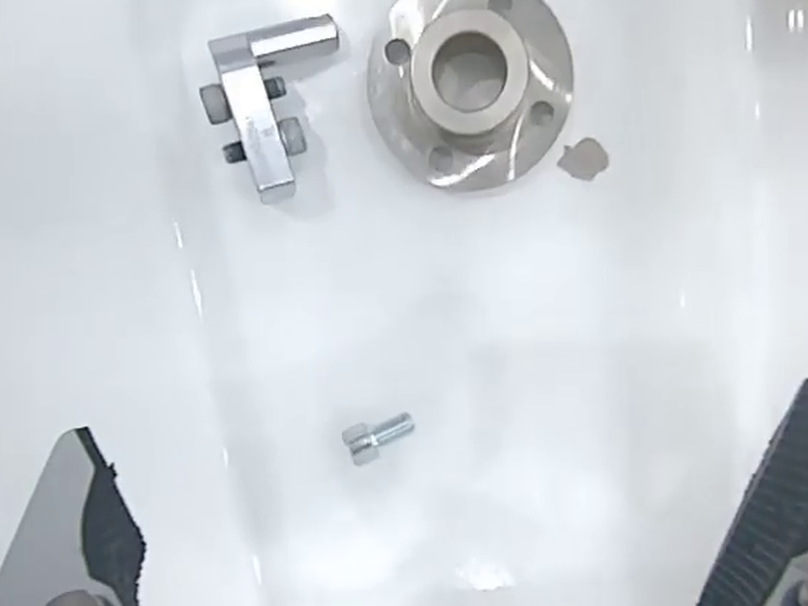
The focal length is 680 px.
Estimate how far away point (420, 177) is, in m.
0.199
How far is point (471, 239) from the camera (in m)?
0.204
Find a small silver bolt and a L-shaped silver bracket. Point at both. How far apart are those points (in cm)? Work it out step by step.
Small silver bolt: pixel (373, 431), depth ≈ 22.0 cm
L-shaped silver bracket: pixel (260, 102), depth ≈ 19.0 cm
Offset in the image plane ≈ 10.1 cm
Depth offset = 22.0 - 19.0 = 3.0 cm
Total distance = √(offset in the image plane² + depth offset²) = √(10.1² + 3.0²) = 10.5 cm
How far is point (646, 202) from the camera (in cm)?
19.9
